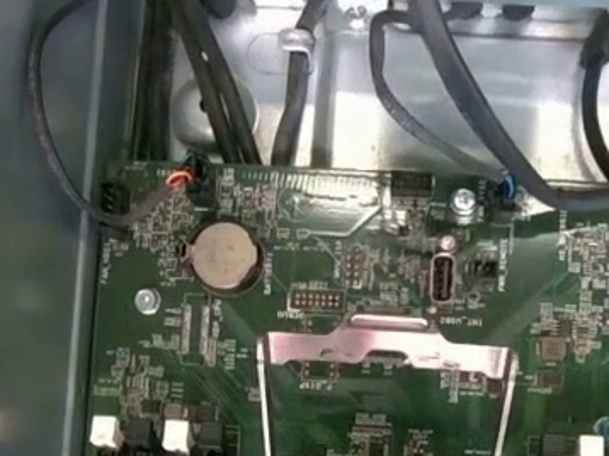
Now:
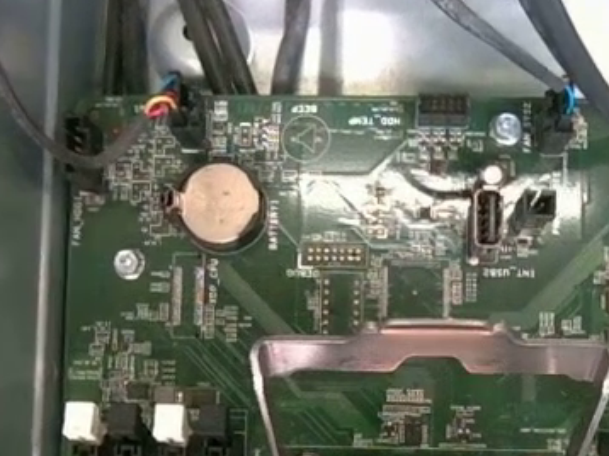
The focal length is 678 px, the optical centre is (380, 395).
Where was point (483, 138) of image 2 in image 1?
[444, 208]
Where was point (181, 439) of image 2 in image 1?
[185, 449]
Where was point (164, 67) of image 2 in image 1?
[182, 134]
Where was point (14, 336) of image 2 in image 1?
[53, 359]
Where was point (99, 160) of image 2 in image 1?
[127, 219]
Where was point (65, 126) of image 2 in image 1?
[100, 189]
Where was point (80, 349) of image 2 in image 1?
[104, 370]
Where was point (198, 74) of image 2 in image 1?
[211, 140]
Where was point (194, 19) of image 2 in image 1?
[209, 95]
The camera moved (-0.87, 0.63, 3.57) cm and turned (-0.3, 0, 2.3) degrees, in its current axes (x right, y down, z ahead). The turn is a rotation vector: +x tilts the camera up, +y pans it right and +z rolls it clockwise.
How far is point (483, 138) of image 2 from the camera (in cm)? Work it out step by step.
Match in image 1: (444, 208)
Lens distortion: small
With the camera's turn undone = (444, 208) rotated by (0.3, 0, -2.3) degrees = (436, 202)
Parallax in y = 202 - 138 = 64 px
Pixels from centre = 202 - 395 = -193 px
Depth = (focal length × move down - pixels from centre × move ahead) / parallax = (678 × 0.63 - (-193) × 3.57) / 64 = (427.14 - (-689.01)) / 64 = 1116.15 / 64 = 17.4 cm
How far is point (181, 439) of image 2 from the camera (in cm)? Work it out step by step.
Match in image 1: (185, 449)
Lens distortion: small
With the camera's turn undone = (185, 449) rotated by (0.3, 0, -2.3) degrees = (187, 453)
Parallax in y = 453 - 439 = 14 px
Pixels from centre = 453 - 395 = 58 px
Depth = (focal length × move down - pixels from centre × move ahead) / parallax = (678 × 0.63 - 58 × 3.57) / 14 = (427.14 - 207.06) / 14 = 220.08 / 14 = 15.7 cm
